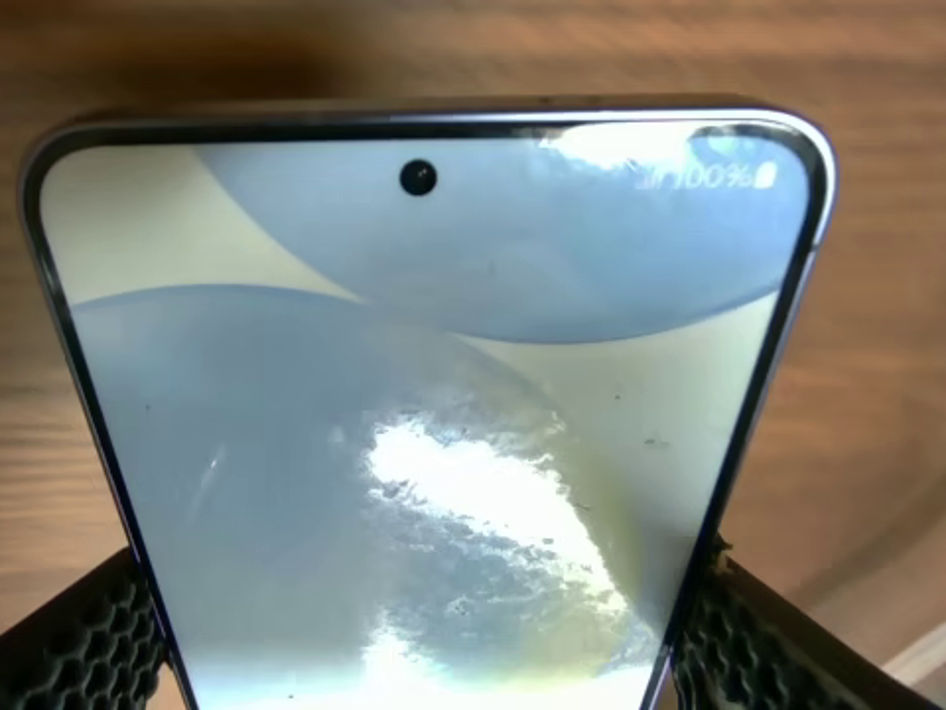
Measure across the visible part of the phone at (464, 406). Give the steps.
Physical size ~ 7.3 cm
Edge pixels: (87, 413), (761, 401)
Apparent size = sqrt((761 - 87)**2 + (413 - 401)**2) = 674 px
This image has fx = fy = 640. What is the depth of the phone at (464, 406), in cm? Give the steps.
Distance from the camera = focal length * physical size / apparent size = 640 * 7.3 / 674 = 6.9 cm
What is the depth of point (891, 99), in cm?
17.8
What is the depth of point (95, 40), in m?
0.112
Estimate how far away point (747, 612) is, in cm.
7.3
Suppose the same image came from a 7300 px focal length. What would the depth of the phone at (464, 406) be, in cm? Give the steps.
Distance from the camera = focal length * physical size / apparent size = 7300 * 7.3 / 674 = 79.1 cm
